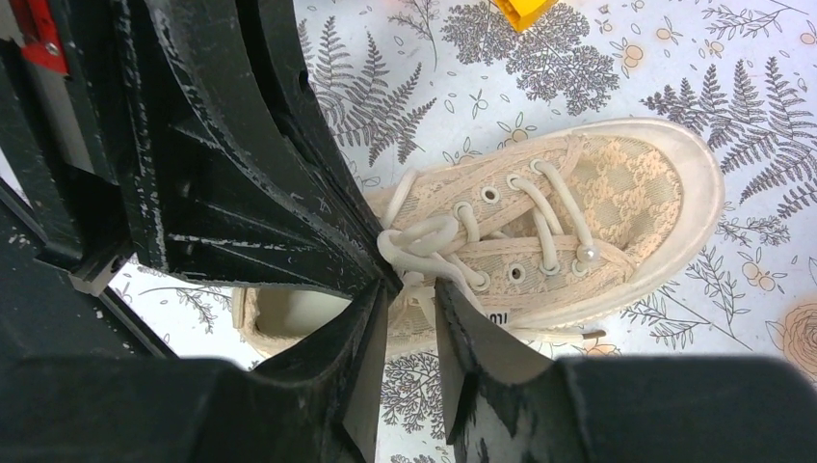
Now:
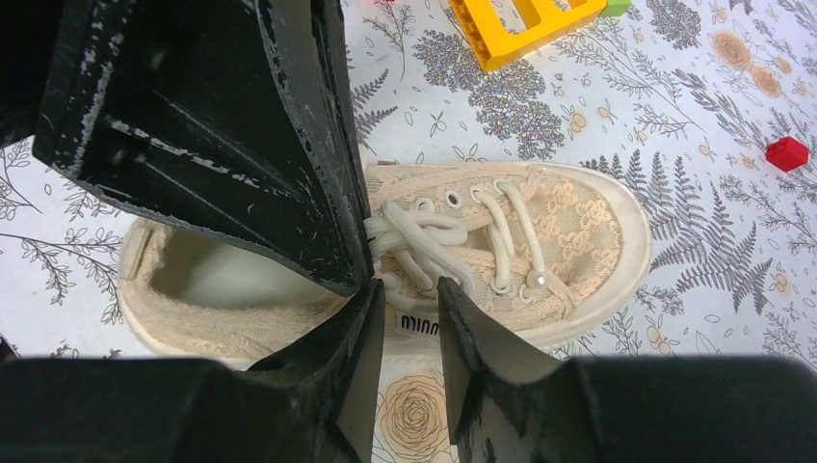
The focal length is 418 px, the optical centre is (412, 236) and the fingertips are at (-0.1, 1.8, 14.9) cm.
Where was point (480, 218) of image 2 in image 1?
[521, 205]
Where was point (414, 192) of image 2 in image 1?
[451, 199]
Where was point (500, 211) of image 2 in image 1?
[539, 194]
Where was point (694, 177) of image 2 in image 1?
[794, 77]
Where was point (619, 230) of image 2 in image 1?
[677, 179]
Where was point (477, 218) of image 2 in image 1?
[517, 206]
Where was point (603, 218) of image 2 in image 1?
[658, 170]
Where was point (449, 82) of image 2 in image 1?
[483, 56]
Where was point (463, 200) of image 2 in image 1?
[501, 192]
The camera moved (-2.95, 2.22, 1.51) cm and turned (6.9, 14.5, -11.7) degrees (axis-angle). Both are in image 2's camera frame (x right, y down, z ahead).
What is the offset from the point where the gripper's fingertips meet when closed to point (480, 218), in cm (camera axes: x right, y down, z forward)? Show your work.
Same point in image 1: (521, 205)
Lens distortion: small
With the camera's turn undone = (521, 205) rotated by (-6.9, -14.5, 11.7) degrees = (412, 267)
Disparity in x = 412 - 480 = -68 px
Pixels from centre = 412 - 412 = 0 px
Depth = (focal length · move right - pixels from centre · move ahead) / disparity = (418 · (-2.95) - 0 · 1.51) / (-68) = (-1233.1 - 0) / (-68) = -1233.1 / (-68) = 18.1 cm
Right of the camera = (x - centre x) · depth / focal length = (480 - 412) · 18.1 / 418 = 2.9 cm
Down from the camera = (y - centre y) · depth / focal length = (218 - 236) · 18.1 / 418 = -0.8 cm
Offset = (right, down, depth) - fingertips = (2.9, -0.8, 18.1) - (-0.1, 1.8, 14.9) = (3.0, -2.6, 3.2) cm
Between the fingers? no
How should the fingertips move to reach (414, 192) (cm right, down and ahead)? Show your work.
Same point in image 1: (451, 199)
Lens distortion: small
With the camera's turn undone = (451, 199) rotated by (-6.9, -14.5, 11.7) degrees = (347, 247)
Disparity in x = 347 - 414 = -67 px
Pixels from centre = 347 - 412 = -65 px
Depth = (focal length · move right - pixels from centre · move ahead) / disparity = (418 · (-2.95) - (-65) · 1.51) / (-67) = (-1233.1 - (-98.15)) / (-67) = -1134.95 / (-67) = 16.9 cm
Right of the camera = (x - centre x) · depth / focal length = (414 - 412) · 16.9 / 418 = 0.1 cm
Down from the camera = (y - centre y) · depth / focal length = (192 - 236) · 16.9 / 418 = -1.8 cm
Offset = (right, down, depth) - fingertips = (0.1, -1.8, 16.9) - (-0.1, 1.8, 14.9) = (0.2, -3.6, 2.0) cm
Between the fingers? no
